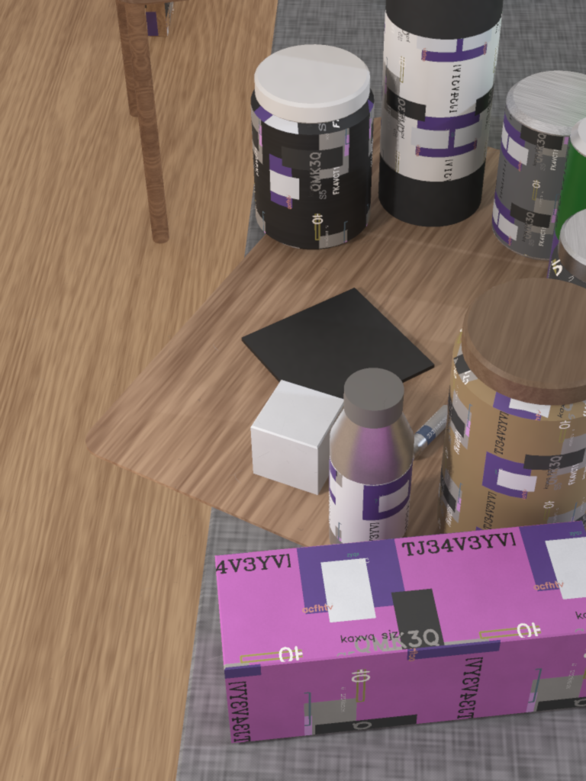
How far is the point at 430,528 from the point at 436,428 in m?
0.07

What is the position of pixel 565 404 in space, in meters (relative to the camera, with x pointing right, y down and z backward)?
(0.129, 0.007, -0.607)

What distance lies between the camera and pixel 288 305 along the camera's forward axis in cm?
86.4

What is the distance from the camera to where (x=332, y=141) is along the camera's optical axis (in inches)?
32.85

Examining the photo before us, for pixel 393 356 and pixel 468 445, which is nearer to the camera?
pixel 468 445

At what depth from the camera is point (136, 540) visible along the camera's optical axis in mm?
1692

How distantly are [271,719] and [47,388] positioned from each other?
132.7 centimetres

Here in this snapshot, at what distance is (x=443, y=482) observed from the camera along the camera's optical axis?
69.5cm

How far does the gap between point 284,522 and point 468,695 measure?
15.8 centimetres

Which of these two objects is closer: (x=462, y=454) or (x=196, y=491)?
(x=462, y=454)

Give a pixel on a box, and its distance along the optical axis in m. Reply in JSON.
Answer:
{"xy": [404, 630], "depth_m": 0.601}

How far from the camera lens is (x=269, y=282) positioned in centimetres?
88.0

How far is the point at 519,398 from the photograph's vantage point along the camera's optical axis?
60.6cm

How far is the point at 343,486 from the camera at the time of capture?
67.0 centimetres

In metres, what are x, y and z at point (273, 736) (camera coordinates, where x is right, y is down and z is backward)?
(-0.010, 0.171, -0.635)

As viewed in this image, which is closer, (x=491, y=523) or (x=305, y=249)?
(x=491, y=523)

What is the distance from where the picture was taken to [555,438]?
0.62 meters

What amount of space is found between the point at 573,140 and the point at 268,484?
0.899 ft
